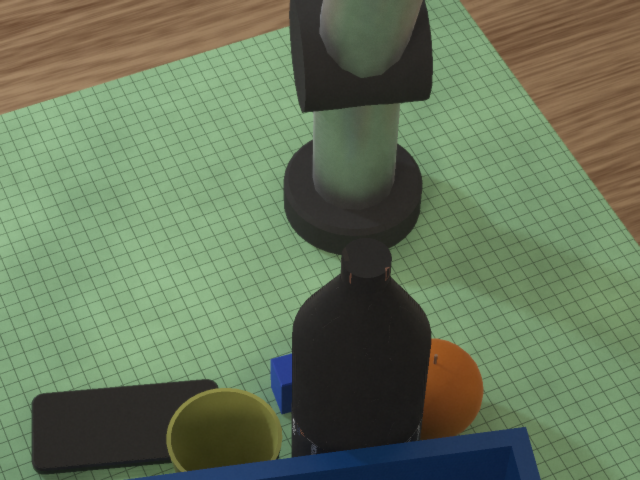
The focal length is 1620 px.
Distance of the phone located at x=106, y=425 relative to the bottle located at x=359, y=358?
0.32m

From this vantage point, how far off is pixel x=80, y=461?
1.21m

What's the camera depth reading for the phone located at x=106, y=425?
1.23m

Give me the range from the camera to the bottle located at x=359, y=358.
0.98m

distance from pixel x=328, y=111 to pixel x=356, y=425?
0.32m

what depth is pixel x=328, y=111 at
1.26m

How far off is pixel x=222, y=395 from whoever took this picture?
1.14m

